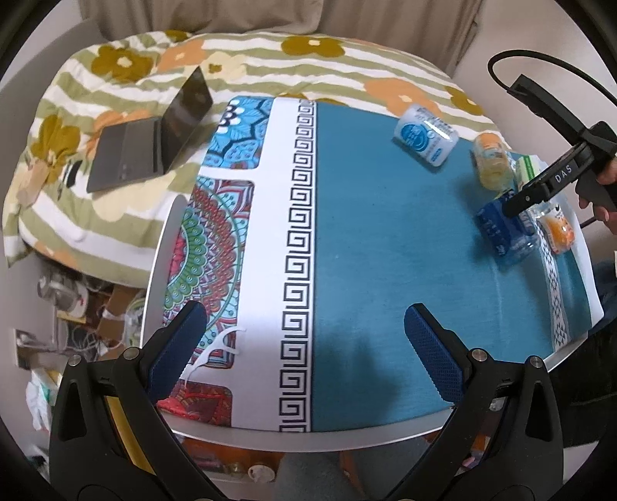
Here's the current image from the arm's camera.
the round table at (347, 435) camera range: 13.7 cm
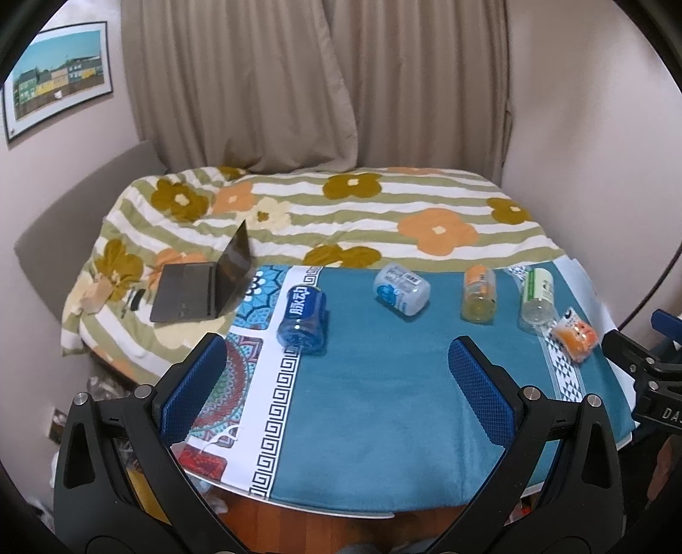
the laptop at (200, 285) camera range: 75.9 cm
